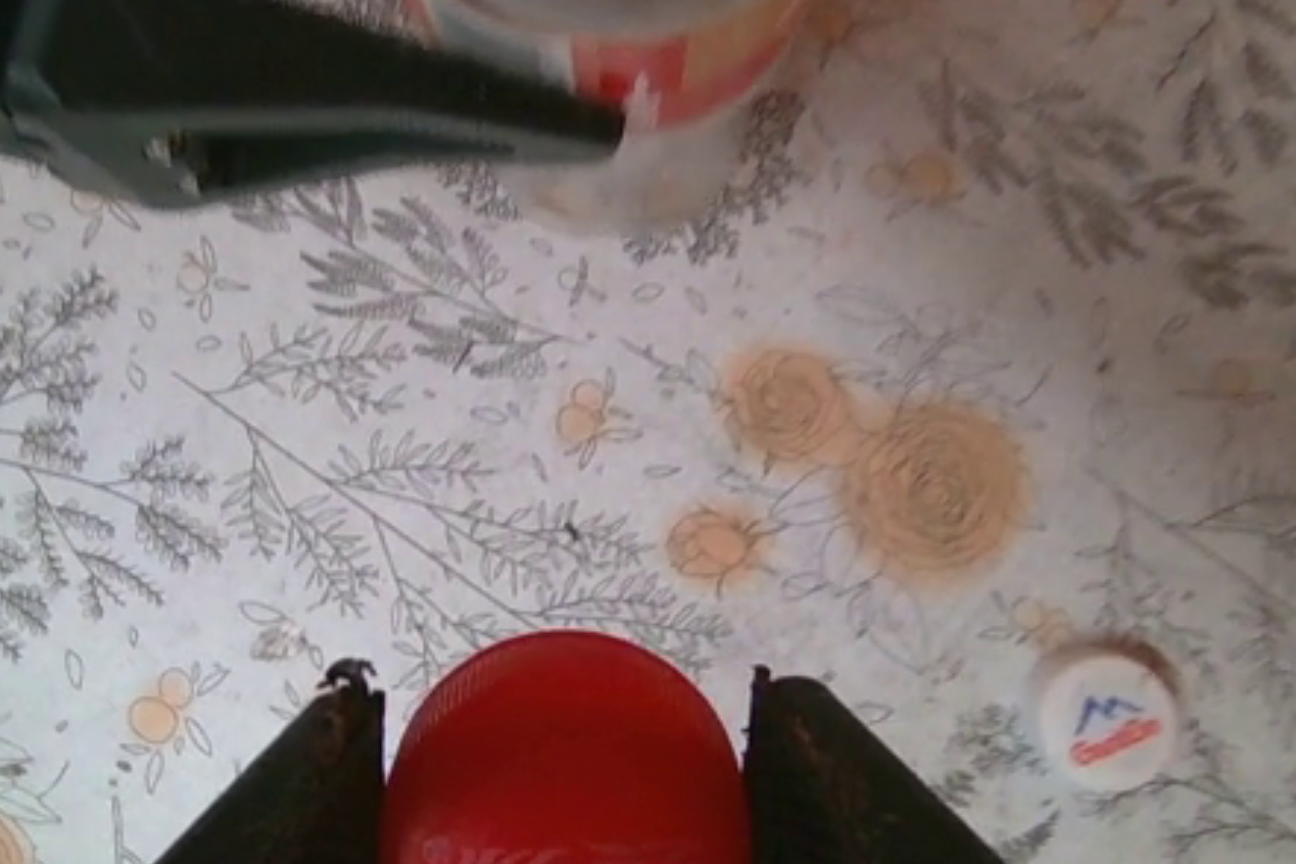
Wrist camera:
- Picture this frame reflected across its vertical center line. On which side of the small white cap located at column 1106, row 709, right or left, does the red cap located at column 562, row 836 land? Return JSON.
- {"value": "right"}
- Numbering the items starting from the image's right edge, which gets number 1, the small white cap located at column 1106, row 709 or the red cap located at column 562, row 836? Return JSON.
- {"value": "the small white cap"}
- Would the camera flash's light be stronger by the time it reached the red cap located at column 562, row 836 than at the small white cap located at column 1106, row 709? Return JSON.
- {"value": "yes"}
